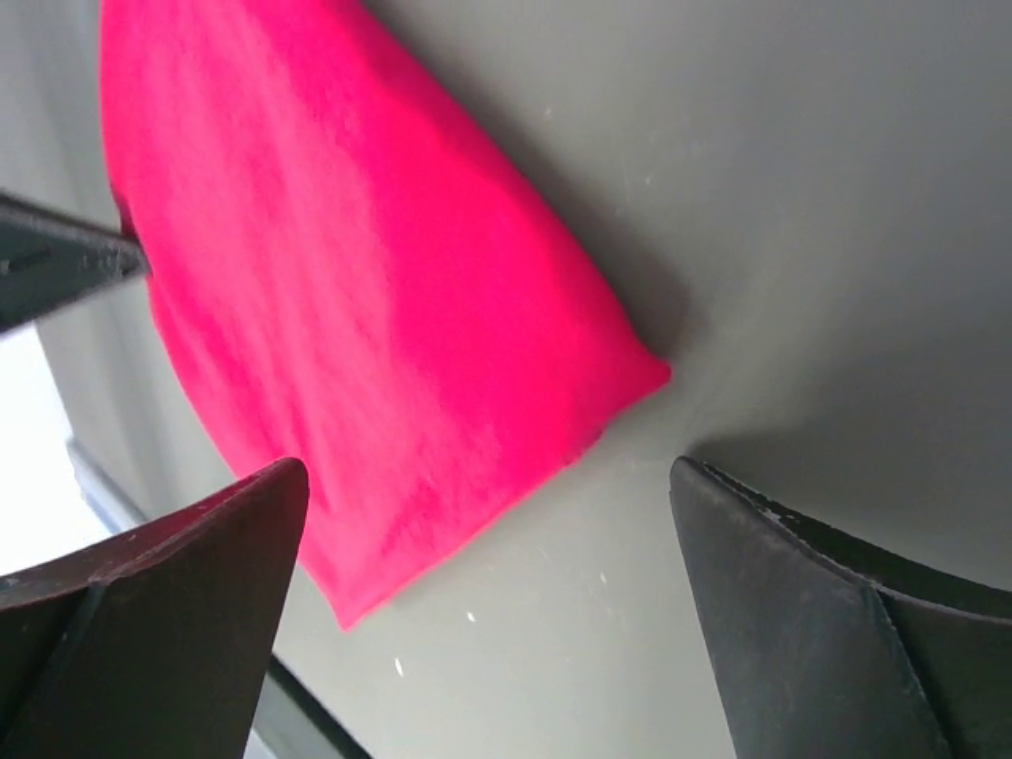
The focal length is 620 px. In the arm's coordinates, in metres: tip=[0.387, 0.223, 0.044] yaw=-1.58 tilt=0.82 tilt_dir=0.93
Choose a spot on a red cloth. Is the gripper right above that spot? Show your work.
Red cloth: pixel (381, 315)
Going straight down, the gripper lands at: (525, 447)
Gap right in the image ≈ -0.050 m
Gap up in the image ≈ 0.025 m
Image right, in the arm's axes = (cos(yaw), sin(yaw)) = (cos(-1.58), sin(-1.58)) = (-0.009, -1.000)
Image up, in the arm's axes = (-sin(yaw), cos(yaw)) = (1.000, -0.009)
Move = gap right * image right + gap up * image up = -0.050 * (-0.009, -1.000) + 0.025 * (1.000, -0.009) = (0.025, 0.050) m
Target = tip + move = (0.387, 0.223) + (0.025, 0.050) = (0.412, 0.273) m
Length of the move = sqrt(0.025^2 + 0.050^2) = 0.056 m
Lined up (within 0.02 m)? 0.056 >= 0.02, so no
